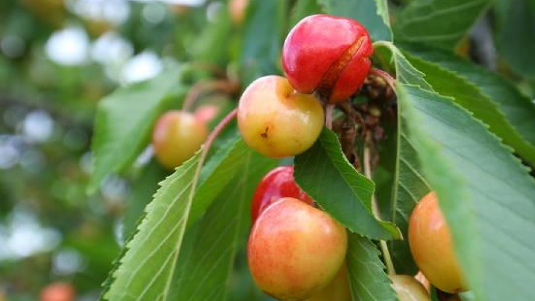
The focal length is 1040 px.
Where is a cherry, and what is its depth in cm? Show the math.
Position in the image: (434, 246)
Endpoints: (420, 200), (450, 291)
Size in pixels = sqrt((450 - 420)^2 + (291 - 200)^2) = 96 px
Physical size ≈ 2.1 cm
Distance from the camera = focal length * physical size / size in pixels = 1040 * 2.1 / 96 = 22.8 cm
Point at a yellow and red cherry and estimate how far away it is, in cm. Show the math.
Position in the image: (279, 117)
Endpoints: (240, 99), (318, 136)
Size in pixels = sqrt((318 - 240)^2 + (136 - 99)^2) = 86 px
Physical size ≈ 2.1 cm
Distance from the camera = focal length * physical size / size in pixels = 1040 * 2.1 / 86 = 25.4 cm
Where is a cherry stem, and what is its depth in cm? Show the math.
Position in the image: (376, 210)
Endpoints: (364, 138), (390, 274)
Size in pixels = sqrt((390 - 364)^2 + (274 - 138)^2) = 138 px
Physical size ≈ 3.3 cm
Distance from the camera = focal length * physical size / size in pixels = 1040 * 3.3 / 138 = 24.9 cm
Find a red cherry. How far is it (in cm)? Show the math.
Position in the image: (327, 56)
Endpoints: (282, 53), (370, 60)
Size in pixels = sqrt((370 - 282)^2 + (60 - 53)^2) = 88 px
Physical size ≈ 2.1 cm
Distance from the camera = focal length * physical size / size in pixels = 1040 * 2.1 / 88 = 24.8 cm
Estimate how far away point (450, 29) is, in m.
0.327
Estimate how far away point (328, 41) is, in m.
0.243
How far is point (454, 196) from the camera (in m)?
0.198
